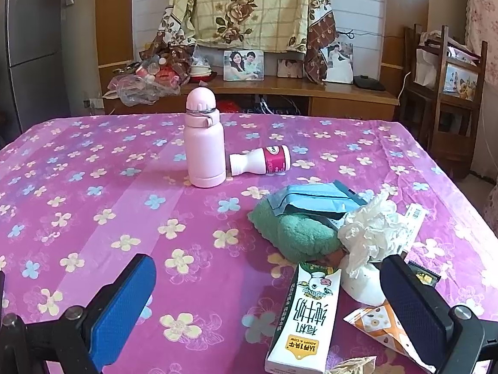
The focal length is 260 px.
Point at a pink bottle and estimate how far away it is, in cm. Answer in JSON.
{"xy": [203, 135], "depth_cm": 40.4}
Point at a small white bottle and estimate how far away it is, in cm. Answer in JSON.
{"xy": [272, 158], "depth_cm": 47.2}
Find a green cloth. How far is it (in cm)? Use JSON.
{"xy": [303, 239], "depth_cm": 28.8}
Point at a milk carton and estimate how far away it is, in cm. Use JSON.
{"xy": [299, 350], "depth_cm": 18.1}
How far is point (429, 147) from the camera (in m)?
1.291
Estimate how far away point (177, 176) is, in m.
0.487
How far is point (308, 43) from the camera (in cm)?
133.0
